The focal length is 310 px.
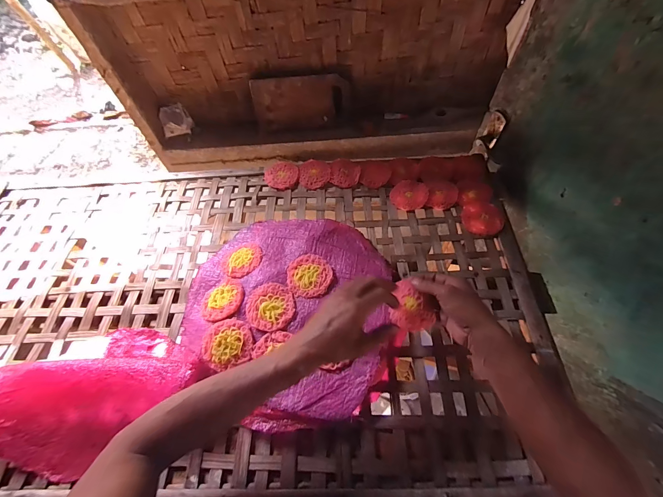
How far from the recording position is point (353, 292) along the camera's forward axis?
1.300 feet

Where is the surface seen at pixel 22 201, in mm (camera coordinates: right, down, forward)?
(-715, -108, 725)

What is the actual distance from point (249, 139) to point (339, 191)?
45.8 centimetres

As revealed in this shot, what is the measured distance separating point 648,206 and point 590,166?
0.103 m

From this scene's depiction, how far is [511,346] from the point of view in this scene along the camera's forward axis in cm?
37.2

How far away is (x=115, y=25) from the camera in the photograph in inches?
28.75

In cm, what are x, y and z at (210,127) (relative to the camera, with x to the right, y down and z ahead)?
(-38.2, -38.3, 97.7)

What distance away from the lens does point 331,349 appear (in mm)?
369

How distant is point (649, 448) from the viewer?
1.790 ft

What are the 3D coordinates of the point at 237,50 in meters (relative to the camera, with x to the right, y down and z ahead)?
(-0.246, -0.520, 0.807)

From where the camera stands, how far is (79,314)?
0.564 m

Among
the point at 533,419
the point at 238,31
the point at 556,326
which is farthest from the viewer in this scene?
the point at 238,31

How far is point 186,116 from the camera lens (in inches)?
37.19

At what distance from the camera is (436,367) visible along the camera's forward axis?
486mm

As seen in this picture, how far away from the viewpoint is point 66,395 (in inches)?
17.80

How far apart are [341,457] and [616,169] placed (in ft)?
1.944

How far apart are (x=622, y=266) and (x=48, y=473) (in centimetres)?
90.8

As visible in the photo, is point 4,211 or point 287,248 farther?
point 4,211

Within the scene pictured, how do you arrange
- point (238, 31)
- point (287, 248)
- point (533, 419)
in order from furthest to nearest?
point (238, 31) > point (287, 248) > point (533, 419)

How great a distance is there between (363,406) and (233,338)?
223 millimetres

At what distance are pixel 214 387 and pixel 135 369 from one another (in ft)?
0.577

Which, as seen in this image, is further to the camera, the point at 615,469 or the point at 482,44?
the point at 482,44

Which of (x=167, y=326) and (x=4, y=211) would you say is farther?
(x=4, y=211)
